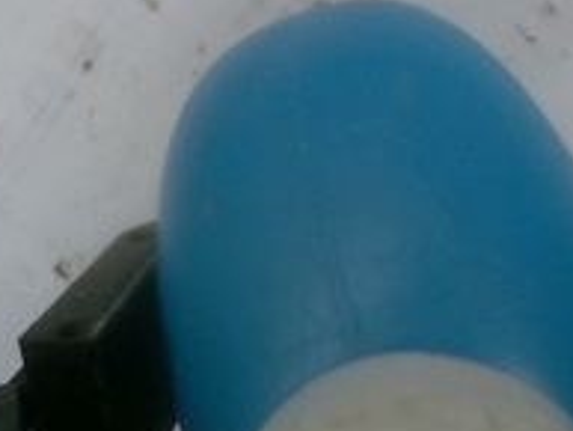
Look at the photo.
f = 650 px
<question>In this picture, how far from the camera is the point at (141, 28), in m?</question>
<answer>0.229 m</answer>
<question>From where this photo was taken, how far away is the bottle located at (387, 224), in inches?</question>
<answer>1.9 in</answer>
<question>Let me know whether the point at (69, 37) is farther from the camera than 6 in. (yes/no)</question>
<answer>yes</answer>
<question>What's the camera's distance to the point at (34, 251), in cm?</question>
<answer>25.1 cm</answer>
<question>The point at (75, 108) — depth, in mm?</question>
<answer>239 mm</answer>
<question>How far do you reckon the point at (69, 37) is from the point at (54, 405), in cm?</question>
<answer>18.9 cm</answer>
